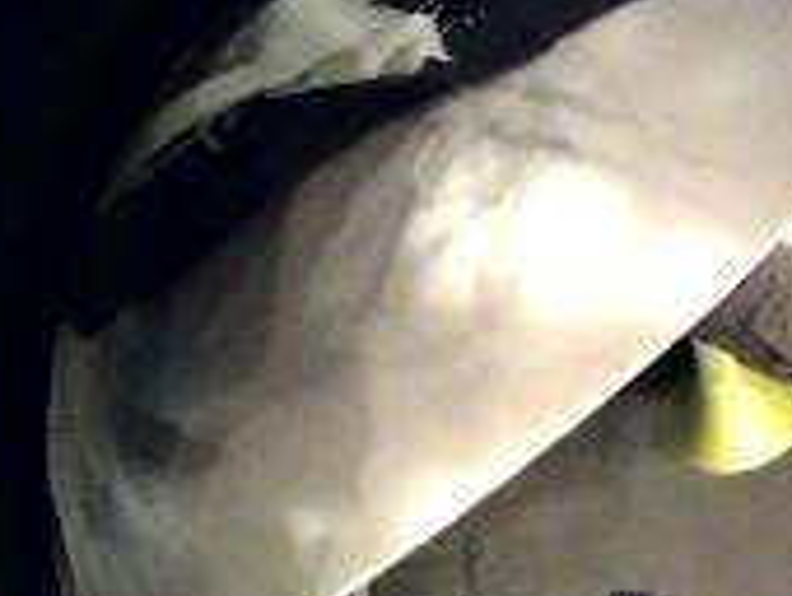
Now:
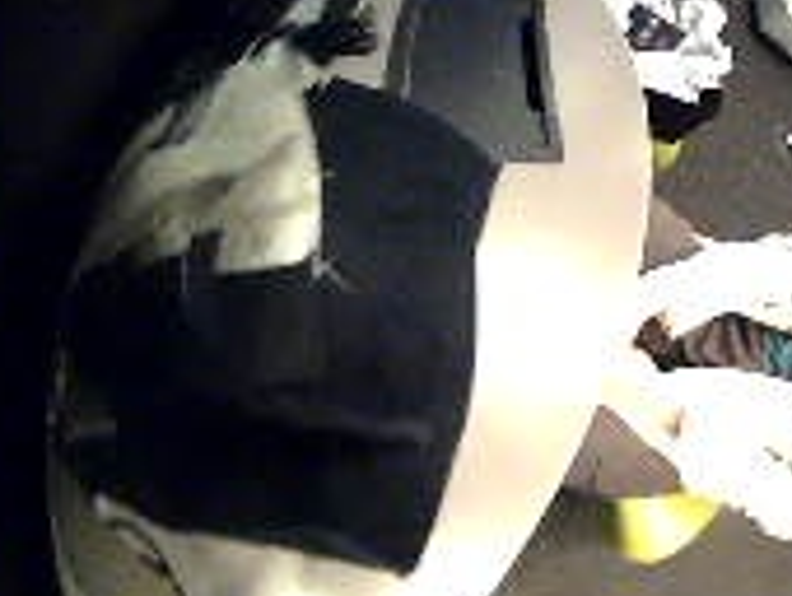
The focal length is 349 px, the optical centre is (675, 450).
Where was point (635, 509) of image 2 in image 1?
[718, 412]
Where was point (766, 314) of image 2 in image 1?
out of view
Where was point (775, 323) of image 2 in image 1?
out of view
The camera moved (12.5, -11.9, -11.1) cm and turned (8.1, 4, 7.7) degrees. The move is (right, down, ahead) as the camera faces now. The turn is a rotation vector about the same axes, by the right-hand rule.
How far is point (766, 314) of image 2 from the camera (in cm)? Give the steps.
Same point in image 1: out of view, so can't triangulate
Depth ≈ 55.3 cm
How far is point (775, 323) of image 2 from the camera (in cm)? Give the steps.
Same point in image 1: out of view, so can't triangulate
Depth ≈ 56.4 cm
